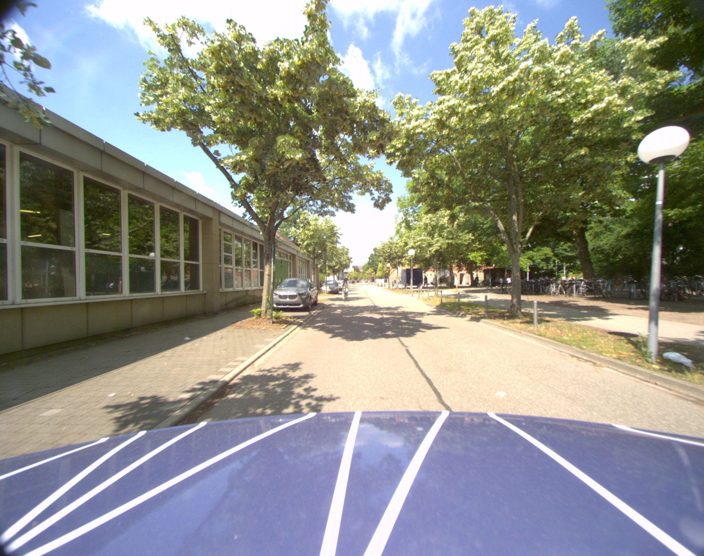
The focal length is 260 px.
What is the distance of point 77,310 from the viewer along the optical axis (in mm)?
6115

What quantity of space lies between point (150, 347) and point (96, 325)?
1417mm

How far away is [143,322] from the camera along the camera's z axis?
7.92 meters

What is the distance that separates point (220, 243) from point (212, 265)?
2.00 m

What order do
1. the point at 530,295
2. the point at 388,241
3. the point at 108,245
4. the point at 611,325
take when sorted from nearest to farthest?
the point at 611,325
the point at 108,245
the point at 530,295
the point at 388,241

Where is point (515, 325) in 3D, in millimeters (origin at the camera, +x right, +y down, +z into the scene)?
(5537, 1601, 8568)

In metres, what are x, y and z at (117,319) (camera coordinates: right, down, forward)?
(-6.27, 1.11, 7.09)

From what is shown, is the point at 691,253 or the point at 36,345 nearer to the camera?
the point at 36,345

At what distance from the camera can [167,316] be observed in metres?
8.90

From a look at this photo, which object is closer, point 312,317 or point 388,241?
point 312,317

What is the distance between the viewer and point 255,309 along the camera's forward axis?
14.9 metres

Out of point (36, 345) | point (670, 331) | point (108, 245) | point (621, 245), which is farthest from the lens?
point (621, 245)

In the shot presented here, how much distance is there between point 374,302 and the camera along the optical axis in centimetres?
1881

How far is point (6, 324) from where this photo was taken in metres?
4.91

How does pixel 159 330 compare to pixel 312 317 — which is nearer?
pixel 159 330

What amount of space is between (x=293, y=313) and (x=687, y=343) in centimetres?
1281

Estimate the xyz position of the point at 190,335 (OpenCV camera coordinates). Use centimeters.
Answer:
(-484, 173, 785)

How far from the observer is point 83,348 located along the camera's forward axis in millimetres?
6252

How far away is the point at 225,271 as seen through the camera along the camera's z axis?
44.2ft

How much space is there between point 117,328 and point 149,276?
6.78ft

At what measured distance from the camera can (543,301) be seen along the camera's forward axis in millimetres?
15131

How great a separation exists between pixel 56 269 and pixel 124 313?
1.84 meters

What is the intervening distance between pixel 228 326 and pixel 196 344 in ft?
7.97
